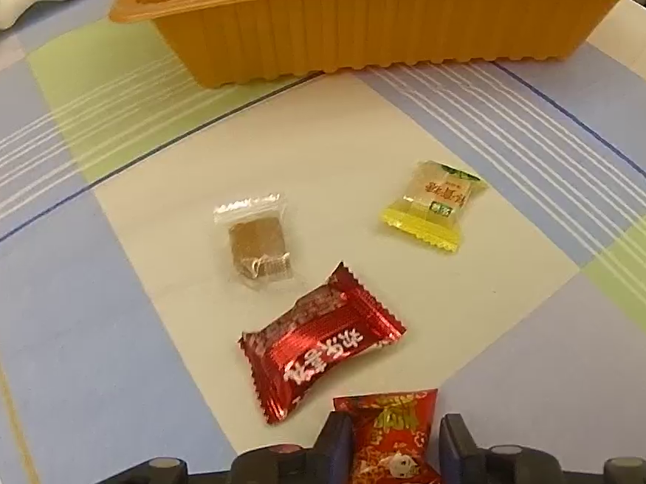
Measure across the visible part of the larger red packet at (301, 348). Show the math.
Real size ≈ 5.0 cm
Edges: (253, 382), (376, 297)
Size in pixels = √((376 − 253)² + (382 − 297)²) = 150 px
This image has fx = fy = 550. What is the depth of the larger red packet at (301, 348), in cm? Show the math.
Distance = focal length × real size ÷ size in pixels = 550 × 5.0 ÷ 150 = 18.3 cm
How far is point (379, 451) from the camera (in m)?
0.148
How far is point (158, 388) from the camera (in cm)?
17.9
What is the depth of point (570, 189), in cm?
23.9
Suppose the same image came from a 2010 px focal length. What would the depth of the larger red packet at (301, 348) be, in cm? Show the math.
Distance = focal length × real size ÷ size in pixels = 2010 × 5.0 ÷ 150 = 67.0 cm
